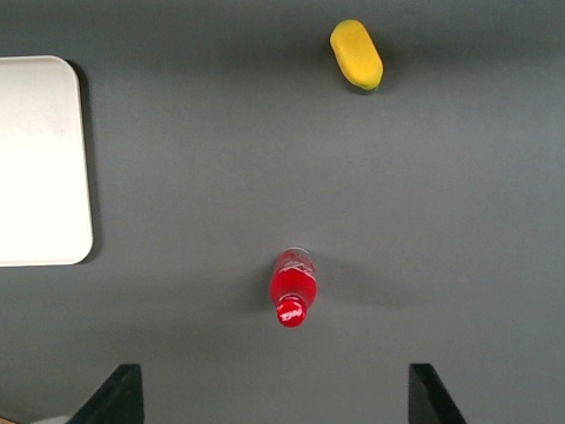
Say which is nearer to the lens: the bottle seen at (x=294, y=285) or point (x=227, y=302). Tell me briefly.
I'd say the bottle seen at (x=294, y=285).
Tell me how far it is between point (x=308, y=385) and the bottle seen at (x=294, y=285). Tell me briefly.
Somewhere around 229 mm.
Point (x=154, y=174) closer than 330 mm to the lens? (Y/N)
N
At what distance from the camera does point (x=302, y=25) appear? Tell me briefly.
Looks like 568 mm.
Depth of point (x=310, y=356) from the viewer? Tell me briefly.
I'd estimate 612 mm.
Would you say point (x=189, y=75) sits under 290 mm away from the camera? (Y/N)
N
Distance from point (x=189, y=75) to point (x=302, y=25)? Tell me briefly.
About 156 mm.
